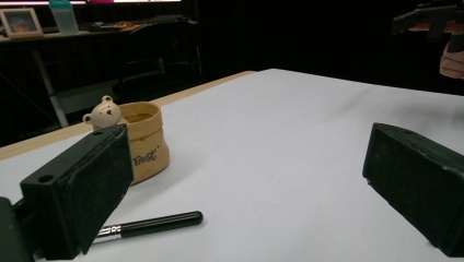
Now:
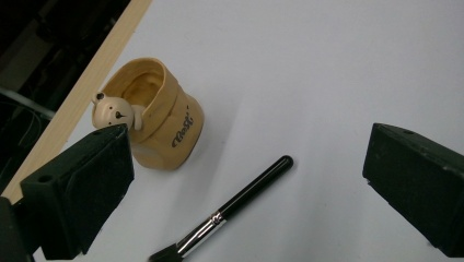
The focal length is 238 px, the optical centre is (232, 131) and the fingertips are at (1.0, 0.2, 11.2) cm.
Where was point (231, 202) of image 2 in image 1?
[136, 223]
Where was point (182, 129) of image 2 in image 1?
[143, 157]
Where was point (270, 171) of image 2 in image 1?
[180, 216]
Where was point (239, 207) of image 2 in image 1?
[138, 231]
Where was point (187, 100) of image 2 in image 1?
[161, 142]
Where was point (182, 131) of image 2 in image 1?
[142, 158]
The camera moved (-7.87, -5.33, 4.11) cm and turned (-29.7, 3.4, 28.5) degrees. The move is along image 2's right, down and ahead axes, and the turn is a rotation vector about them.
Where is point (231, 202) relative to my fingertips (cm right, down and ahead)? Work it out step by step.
Same point in image 1: (136, 223)
Lens distortion: small
With the camera's turn undone = (136, 223) rotated by (29.7, -3.4, -28.5) degrees = (153, 135)
Shift in x = 153 - 231 = -78 px
Pixels from centre = 153 - 232 = -79 px
Depth = (focal length * move right - pixels from centre * move ahead) / shift = (238 * (-7.87) - (-79) * 4.11) / (-78) = (-1873.06 - (-324.69)) / (-78) = -1548.37 / (-78) = 19.9 cm
Right of the camera = (x - centre x) * depth / focal length = (231 - 232) * 19.9 / 238 = -0.1 cm
Down from the camera = (y - centre y) * depth / focal length = (202 - 131) * 19.9 / 238 = 5.9 cm
From the fingertips = (right, down, depth) - fingertips = (-0.1, 5.9, 19.9) - (1.0, 0.2, 11.2) = (-1.1, 5.7, 8.7) cm
Is that point where the fingertips would close? no
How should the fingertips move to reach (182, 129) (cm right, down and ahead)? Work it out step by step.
Same point in image 1: (143, 157)
Lens distortion: small
With the camera's turn undone = (143, 157) rotated by (29.7, -3.4, -28.5) degrees = (117, 80)
Shift in x = 117 - 182 = -65 px
Pixels from centre = 117 - 232 = -115 px
Depth = (focal length * move right - pixels from centre * move ahead) / shift = (238 * (-7.87) - (-115) * 4.11) / (-65) = (-1873.06 - (-472.65)) / (-65) = -1400.41 / (-65) = 21.5 cm
Right of the camera = (x - centre x) * depth / focal length = (182 - 232) * 21.5 / 238 = -4.5 cm
Down from the camera = (y - centre y) * depth / focal length = (129 - 131) * 21.5 / 238 = -0.2 cm
From the fingertips = (right, down, depth) - fingertips = (-4.5, -0.2, 21.5) - (1.0, 0.2, 11.2) = (-5.5, -0.4, 10.3) cm
Is that point where the fingertips would close? no
